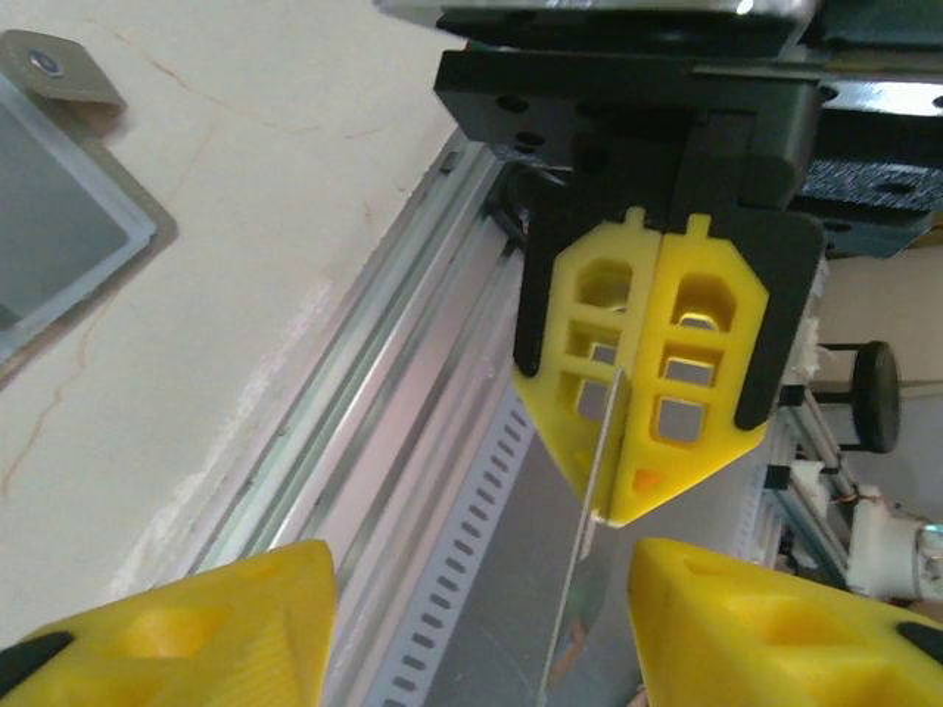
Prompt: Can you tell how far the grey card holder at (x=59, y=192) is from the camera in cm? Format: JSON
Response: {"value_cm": 20.3}

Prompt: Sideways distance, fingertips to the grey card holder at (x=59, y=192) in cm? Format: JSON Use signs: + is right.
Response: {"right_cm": -14.9}

